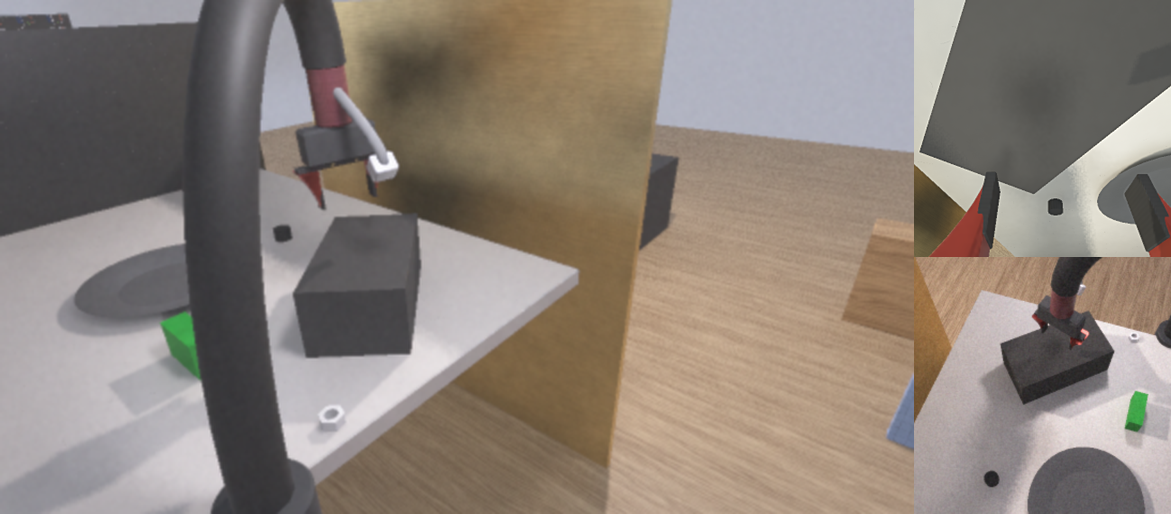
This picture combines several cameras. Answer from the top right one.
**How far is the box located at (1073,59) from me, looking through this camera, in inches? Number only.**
5.0

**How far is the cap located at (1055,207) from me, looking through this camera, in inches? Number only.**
16.4

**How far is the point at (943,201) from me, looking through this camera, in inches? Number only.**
27.1

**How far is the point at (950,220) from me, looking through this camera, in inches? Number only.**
27.8

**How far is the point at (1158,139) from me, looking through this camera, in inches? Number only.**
12.3

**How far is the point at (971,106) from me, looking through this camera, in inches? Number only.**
5.9

